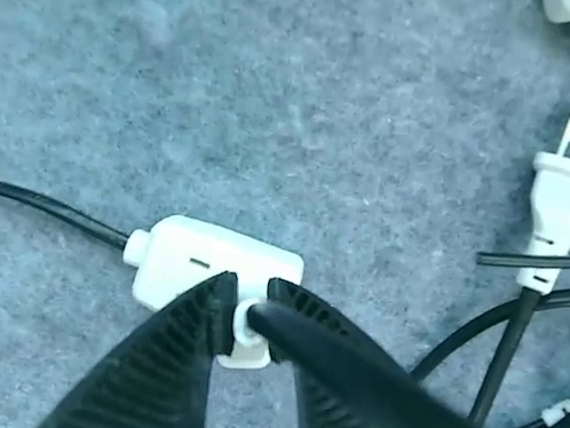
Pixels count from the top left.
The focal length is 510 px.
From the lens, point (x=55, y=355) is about 19.1 centimeters away.
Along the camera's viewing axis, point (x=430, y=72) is 15.4 centimeters out.
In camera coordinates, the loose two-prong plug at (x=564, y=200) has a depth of 14.4 centimeters.
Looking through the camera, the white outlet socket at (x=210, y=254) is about 15.3 centimeters away.
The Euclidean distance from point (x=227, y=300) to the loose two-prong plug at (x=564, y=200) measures 9.7 centimeters.
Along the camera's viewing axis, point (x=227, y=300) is 12.0 centimeters out.
